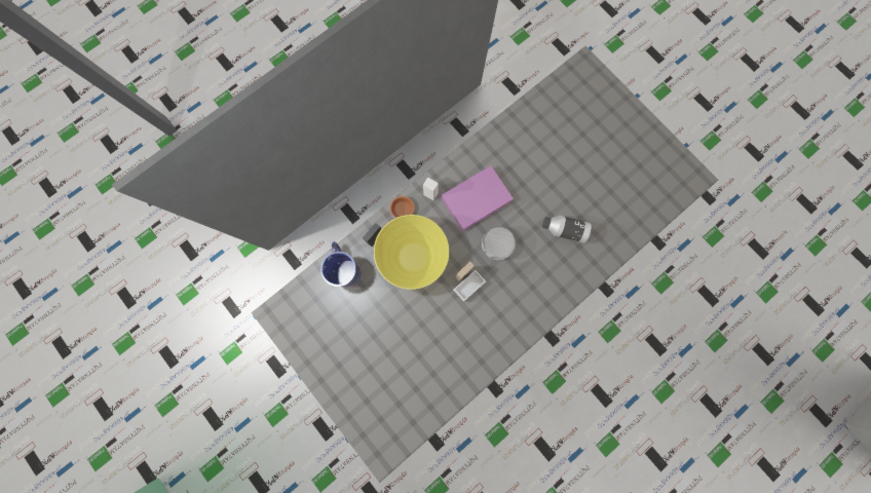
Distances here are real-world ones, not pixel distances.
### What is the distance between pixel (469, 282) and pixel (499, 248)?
about 118 millimeters

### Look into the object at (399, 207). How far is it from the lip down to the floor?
about 22 millimeters

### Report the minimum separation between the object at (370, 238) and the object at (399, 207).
about 46 millimeters

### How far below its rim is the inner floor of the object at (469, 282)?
about 24 millimeters

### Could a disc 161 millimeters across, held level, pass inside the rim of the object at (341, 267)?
nope

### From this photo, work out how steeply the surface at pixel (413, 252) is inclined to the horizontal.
about 0°

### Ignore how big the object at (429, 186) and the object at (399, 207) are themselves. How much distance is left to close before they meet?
about 38 millimeters

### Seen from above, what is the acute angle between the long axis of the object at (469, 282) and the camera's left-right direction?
about 41°

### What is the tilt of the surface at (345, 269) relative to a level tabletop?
about 0°

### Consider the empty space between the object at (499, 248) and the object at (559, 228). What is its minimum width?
about 78 millimeters

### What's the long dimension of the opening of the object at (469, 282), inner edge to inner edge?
about 69 millimeters

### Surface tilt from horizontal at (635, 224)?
about 0°

